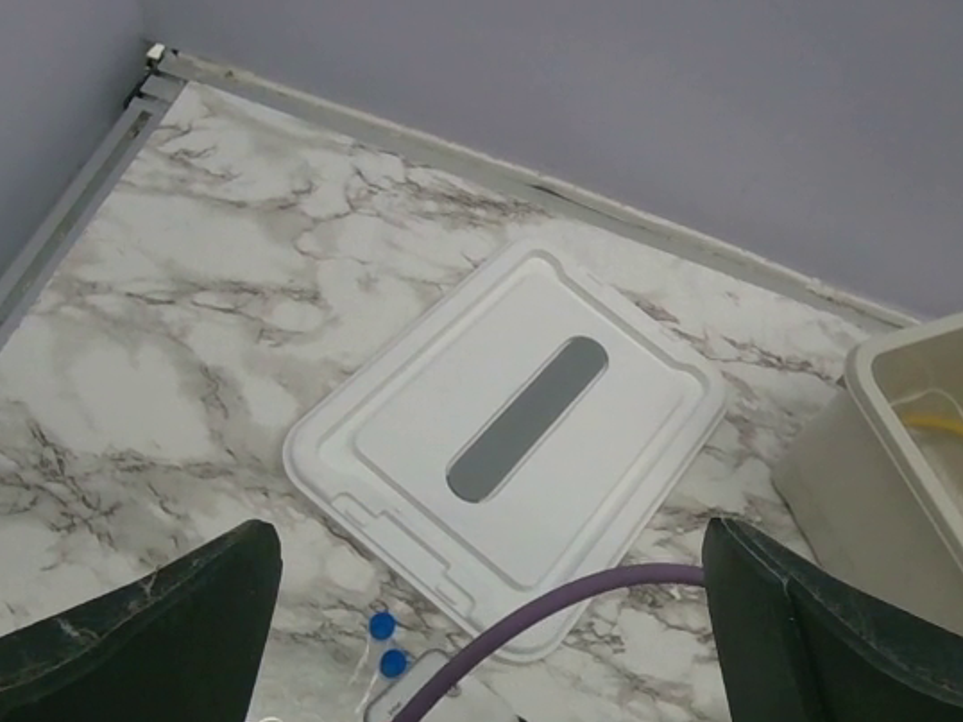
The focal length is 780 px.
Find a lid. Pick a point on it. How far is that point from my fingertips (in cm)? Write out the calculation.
Where the fingertips would meet: at (495, 537), depth: about 14.9 cm
Lid: at (496, 452), depth: about 52.2 cm
Ahead = object depth - fingertip depth = 52.2 - 14.9 = 37.3 cm
Right of the fingertips: about -1.8 cm
Down from the fingertips: about -1.0 cm
Straight-line distance = sqrt(ahead^2 + right^2 + down^2) = sqrt(37.3^2 + (-1.8)^2 + (-1.0)^2) = 37.4 cm
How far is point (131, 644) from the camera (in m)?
0.090
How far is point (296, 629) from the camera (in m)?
0.450
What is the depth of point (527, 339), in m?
0.573
